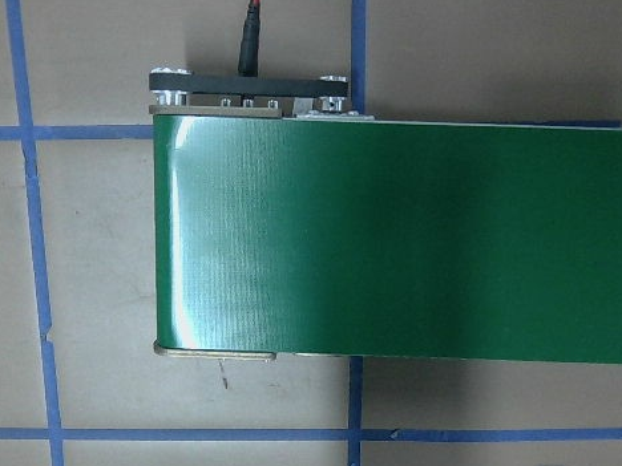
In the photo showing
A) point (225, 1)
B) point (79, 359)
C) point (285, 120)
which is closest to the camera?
point (285, 120)

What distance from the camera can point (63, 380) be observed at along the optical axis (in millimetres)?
477

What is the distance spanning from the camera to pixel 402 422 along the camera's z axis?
487mm

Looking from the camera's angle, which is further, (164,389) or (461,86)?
(164,389)

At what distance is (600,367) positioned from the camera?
0.482 meters

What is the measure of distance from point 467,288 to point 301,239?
0.363 ft

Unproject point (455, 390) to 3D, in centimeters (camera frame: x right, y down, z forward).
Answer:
(11.3, 12.5, 48.3)

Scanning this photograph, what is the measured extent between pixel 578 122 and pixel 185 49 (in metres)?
0.284

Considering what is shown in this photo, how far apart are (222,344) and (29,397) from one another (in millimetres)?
195

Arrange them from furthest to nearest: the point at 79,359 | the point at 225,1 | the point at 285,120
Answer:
1. the point at 79,359
2. the point at 225,1
3. the point at 285,120

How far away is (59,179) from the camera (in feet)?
1.482

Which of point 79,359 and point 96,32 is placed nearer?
point 96,32

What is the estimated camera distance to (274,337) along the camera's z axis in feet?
1.302

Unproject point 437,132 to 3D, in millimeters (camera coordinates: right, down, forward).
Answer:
(77, -61, 381)

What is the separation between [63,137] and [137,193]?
2.60 inches

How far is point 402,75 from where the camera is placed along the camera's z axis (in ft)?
1.455

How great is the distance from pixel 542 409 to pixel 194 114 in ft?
1.143

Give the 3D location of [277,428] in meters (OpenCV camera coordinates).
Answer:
(-0.027, 0.157, 0.486)

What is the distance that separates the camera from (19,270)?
0.462 meters

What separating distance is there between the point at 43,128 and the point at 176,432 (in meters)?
0.255

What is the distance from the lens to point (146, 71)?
440mm

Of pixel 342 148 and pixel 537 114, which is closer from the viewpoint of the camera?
pixel 342 148

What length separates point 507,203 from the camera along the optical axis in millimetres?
388
